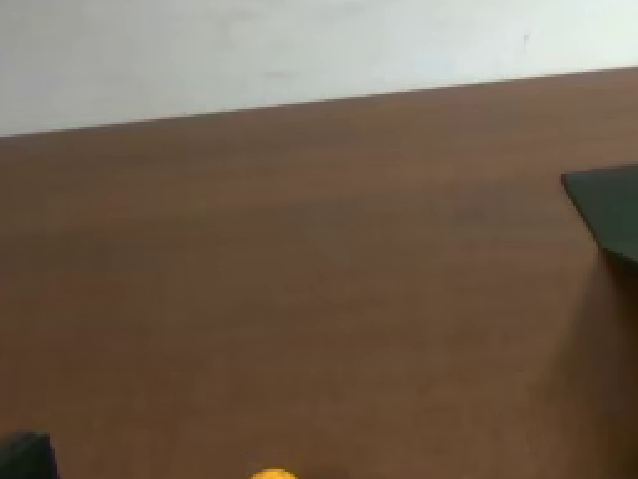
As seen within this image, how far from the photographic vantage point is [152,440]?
0.350 m

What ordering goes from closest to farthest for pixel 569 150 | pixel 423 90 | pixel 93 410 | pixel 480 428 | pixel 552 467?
pixel 552 467 → pixel 480 428 → pixel 93 410 → pixel 569 150 → pixel 423 90

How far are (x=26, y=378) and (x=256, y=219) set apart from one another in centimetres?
15.1

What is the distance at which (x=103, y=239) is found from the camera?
0.490 m

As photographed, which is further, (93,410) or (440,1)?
(440,1)

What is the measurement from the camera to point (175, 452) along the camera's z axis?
34.1 cm

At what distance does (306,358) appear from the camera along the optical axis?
377 millimetres

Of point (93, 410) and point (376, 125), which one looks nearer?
point (93, 410)

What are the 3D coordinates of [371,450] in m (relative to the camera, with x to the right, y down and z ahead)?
(0.022, 0.083, 0.325)

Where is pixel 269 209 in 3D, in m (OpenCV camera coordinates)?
(-0.028, -0.018, 0.491)

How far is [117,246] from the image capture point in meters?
0.479

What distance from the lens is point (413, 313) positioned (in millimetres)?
390

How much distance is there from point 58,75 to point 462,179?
1.013ft

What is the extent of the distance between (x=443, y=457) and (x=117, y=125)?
40.6 cm

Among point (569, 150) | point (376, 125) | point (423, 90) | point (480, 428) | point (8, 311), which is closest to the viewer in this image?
point (480, 428)

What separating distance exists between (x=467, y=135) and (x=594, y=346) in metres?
0.223

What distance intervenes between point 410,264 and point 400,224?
4.0 cm

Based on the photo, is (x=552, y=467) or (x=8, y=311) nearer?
(x=552, y=467)

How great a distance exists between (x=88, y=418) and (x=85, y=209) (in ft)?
0.613

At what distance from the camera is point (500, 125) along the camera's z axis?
21.55 inches

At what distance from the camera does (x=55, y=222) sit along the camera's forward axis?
1.687 ft

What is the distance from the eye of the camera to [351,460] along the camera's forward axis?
322 mm

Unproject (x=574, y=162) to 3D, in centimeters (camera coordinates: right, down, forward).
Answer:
(16.1, -4.8, 49.0)
